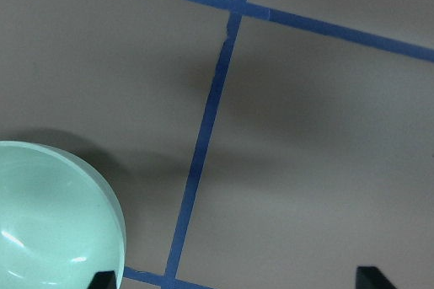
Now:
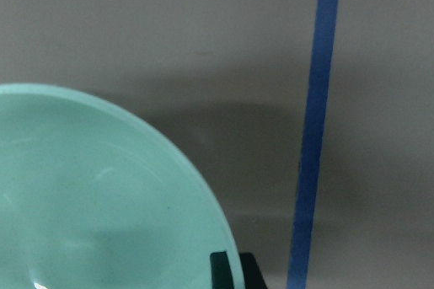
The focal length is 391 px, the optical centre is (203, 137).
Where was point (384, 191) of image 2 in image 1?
[229, 219]
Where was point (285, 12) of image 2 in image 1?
[185, 106]
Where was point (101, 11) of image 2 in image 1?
[78, 87]
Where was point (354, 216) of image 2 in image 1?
[210, 231]
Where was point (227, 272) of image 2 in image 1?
on the gripper
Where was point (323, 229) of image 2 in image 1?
[191, 235]
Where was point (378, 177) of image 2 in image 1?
[227, 210]
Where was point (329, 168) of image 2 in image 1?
[199, 200]
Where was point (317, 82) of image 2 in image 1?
[199, 149]
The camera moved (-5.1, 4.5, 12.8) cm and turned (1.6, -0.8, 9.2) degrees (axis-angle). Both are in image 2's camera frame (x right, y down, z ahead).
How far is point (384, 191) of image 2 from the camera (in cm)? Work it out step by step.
Match in image 1: (229, 219)
Lens distortion: small
With the camera's turn undone = (229, 219) rotated by (-1.6, 0.8, -9.2) degrees = (248, 225)
Shift in x = 248 - 384 = -136 px
Pixels from centre = 248 - 203 = 45 px
Depth = (focal length × move right - pixels from centre × move ahead) / shift = (391 × (-5.1) - 45 × 12.8) / (-136) = (-1994.1 - 576) / (-136) = -2570.1 / (-136) = 18.9 cm
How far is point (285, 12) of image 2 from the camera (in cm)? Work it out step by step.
Match in image 1: (185, 106)
Lens distortion: small
With the camera's turn undone = (185, 106) rotated by (-1.6, 0.8, -9.2) degrees = (187, 120)
Shift in y = 120 - 12 = 108 px
Pixels from centre = 120 - 137 = -17 px
Depth = (focal length × move down - pixels from centre × move ahead) / shift = (391 × 4.5 - (-17) × 12.8) / 108 = (1759.5 - (-217.6)) / 108 = 1977.1 / 108 = 18.3 cm
